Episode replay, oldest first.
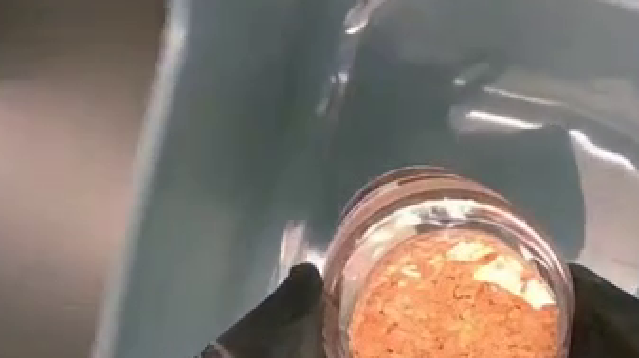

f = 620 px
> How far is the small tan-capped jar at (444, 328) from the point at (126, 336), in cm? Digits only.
12.8
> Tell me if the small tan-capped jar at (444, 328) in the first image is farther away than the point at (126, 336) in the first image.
no
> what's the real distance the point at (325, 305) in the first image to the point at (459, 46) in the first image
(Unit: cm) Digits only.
9.9
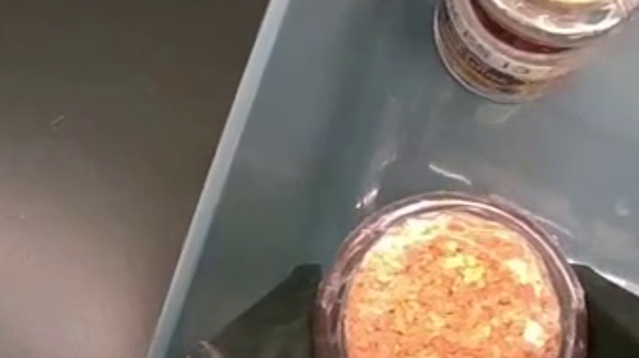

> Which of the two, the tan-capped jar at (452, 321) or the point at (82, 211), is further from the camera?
point at (82, 211)
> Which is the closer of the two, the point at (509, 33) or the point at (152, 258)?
point at (509, 33)
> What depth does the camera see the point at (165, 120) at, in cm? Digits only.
18.0
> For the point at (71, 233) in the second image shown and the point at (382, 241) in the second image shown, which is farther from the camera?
point at (71, 233) in the second image shown
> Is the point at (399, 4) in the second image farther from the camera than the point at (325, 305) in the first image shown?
yes
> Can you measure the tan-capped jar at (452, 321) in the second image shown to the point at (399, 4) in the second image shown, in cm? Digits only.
11.4
